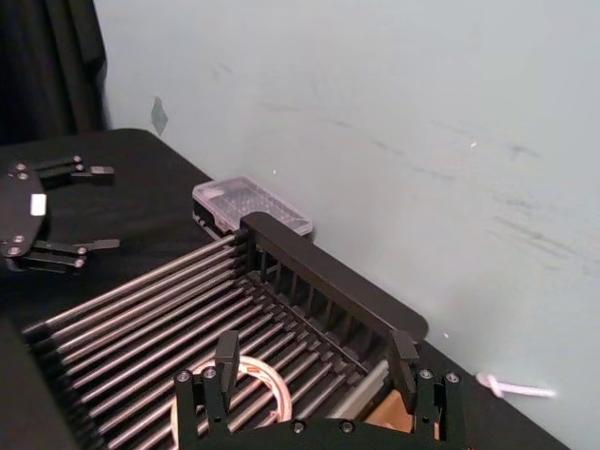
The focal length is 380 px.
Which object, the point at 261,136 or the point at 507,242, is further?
the point at 261,136

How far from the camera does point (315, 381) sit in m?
0.335

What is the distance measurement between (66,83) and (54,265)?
0.734 metres

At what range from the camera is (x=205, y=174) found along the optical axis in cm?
67.4

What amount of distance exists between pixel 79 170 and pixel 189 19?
14.25 inches

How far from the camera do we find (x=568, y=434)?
328 mm

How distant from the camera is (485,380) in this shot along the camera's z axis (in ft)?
1.195

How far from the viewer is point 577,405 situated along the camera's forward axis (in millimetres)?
315

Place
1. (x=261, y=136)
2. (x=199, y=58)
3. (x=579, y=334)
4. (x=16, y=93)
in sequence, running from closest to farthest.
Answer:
(x=579, y=334), (x=261, y=136), (x=199, y=58), (x=16, y=93)

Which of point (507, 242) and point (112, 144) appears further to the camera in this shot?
point (112, 144)

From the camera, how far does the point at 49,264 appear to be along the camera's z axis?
277 mm

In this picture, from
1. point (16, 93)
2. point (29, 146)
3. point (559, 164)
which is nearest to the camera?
point (559, 164)

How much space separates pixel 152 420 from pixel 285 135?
0.349m

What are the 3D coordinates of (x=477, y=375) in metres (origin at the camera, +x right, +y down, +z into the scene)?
(0.181, 0.153, 0.374)

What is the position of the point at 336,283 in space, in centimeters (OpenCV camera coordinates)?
(3.2, 5.3, 33.5)

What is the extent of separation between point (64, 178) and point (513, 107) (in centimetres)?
37.4

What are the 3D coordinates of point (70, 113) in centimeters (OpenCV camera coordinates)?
(-52.8, -25.6, 86.1)

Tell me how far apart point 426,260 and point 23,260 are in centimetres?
35.3

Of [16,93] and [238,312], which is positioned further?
[16,93]

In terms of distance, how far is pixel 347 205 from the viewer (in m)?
0.444

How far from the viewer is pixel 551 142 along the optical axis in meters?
0.275

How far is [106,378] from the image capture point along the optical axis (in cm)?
31.8

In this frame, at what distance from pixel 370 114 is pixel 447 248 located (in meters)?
0.156
